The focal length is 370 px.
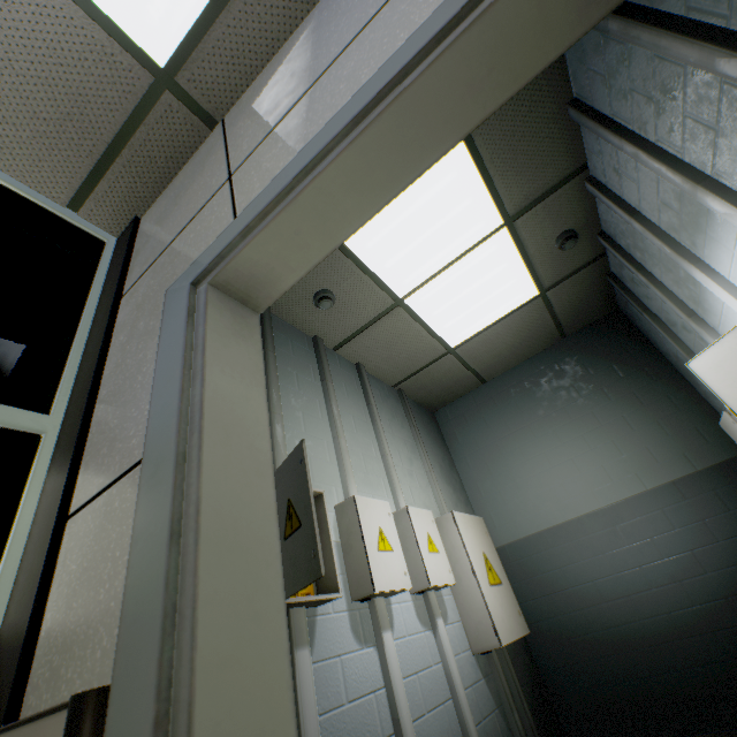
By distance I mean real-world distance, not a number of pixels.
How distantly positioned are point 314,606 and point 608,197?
9.74 ft

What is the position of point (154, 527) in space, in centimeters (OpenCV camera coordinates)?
(-43, 32, 74)

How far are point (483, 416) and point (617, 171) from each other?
2807 millimetres

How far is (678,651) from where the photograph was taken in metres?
2.78

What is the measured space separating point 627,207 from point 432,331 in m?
1.70

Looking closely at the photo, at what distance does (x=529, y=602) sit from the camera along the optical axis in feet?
11.3

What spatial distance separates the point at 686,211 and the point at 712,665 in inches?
125

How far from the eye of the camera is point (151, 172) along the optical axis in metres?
1.93

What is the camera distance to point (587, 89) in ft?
6.46

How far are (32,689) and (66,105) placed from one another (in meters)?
2.16

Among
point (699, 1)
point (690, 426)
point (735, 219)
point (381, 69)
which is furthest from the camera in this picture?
point (690, 426)

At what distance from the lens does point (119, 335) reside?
1.49 meters

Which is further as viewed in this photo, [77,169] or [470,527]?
[470,527]

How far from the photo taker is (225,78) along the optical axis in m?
1.71

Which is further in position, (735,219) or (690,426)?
(690,426)

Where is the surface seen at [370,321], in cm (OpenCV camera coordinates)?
(2, -41, 321)

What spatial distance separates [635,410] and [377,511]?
9.31 ft

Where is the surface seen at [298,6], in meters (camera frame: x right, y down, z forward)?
(-0.30, -1.56, 1.58)

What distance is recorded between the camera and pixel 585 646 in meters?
3.10

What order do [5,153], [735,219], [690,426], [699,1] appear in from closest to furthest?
[699,1] < [735,219] < [5,153] < [690,426]

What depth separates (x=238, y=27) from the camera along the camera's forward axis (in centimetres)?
159

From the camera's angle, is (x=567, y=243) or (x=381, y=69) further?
(x=567, y=243)

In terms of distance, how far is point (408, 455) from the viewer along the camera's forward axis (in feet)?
11.3
